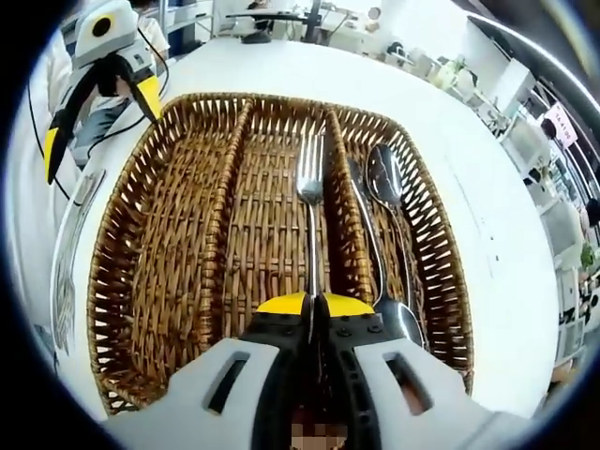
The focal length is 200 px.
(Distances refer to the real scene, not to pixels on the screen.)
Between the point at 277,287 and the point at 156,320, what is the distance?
9.8cm

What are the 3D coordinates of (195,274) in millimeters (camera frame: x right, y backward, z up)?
(-82, -122, -45)

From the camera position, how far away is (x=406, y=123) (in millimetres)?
294

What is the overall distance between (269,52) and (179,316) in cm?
54.9

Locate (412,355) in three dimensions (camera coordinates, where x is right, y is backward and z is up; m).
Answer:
(0.037, -0.050, -0.051)

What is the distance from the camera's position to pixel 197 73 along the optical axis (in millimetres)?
278

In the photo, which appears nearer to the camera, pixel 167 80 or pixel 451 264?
pixel 451 264

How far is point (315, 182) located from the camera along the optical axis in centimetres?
17.6

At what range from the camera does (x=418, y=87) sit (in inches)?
18.44

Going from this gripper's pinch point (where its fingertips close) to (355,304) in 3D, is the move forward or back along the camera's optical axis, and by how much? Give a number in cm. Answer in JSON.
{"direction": "back", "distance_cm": 3.2}

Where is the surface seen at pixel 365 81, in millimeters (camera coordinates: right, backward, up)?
(124, -363, 291)

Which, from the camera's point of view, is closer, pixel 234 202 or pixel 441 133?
pixel 234 202

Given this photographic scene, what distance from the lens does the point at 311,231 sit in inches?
6.12

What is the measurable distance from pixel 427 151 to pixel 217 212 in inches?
11.77

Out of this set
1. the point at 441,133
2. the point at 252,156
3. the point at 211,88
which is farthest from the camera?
the point at 441,133

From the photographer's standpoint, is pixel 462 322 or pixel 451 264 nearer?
pixel 462 322

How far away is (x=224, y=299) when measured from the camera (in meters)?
0.118

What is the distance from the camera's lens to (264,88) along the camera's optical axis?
265mm

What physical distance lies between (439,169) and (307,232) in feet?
0.754

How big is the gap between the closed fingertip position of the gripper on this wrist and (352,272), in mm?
25

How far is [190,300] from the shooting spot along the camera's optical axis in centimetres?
11.2

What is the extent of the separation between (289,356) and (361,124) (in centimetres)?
21.1

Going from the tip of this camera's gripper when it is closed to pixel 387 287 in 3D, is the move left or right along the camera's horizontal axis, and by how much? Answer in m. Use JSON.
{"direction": "right", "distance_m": 0.052}

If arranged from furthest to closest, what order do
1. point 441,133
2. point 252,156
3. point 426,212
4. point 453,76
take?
point 453,76
point 441,133
point 252,156
point 426,212

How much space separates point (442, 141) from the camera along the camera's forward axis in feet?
0.989

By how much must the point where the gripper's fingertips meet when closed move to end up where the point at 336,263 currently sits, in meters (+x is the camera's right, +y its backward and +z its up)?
(0.008, -0.013, 0.017)

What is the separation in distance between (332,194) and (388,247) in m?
0.069
